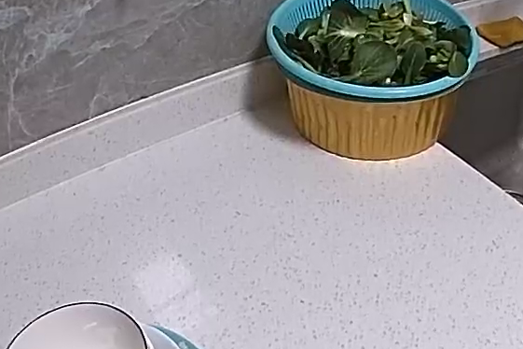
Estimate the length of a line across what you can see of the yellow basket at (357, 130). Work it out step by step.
Actual size ≈ 18.6 cm
Opposite edges: (293, 118), (447, 125)
Size in pixels = √((447 - 293)² + (125 - 118)²) = 154 px
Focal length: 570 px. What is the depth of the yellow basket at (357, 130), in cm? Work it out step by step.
Distance = focal length × actual size / size in pixels = 570 × 18.6 / 154 = 68.8 cm
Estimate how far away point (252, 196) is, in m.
0.640
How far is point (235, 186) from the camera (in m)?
0.652
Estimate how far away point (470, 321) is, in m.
0.513
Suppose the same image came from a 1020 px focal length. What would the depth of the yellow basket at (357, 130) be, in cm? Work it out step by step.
Distance = focal length × actual size / size in pixels = 1020 × 18.6 / 154 = 123.2 cm
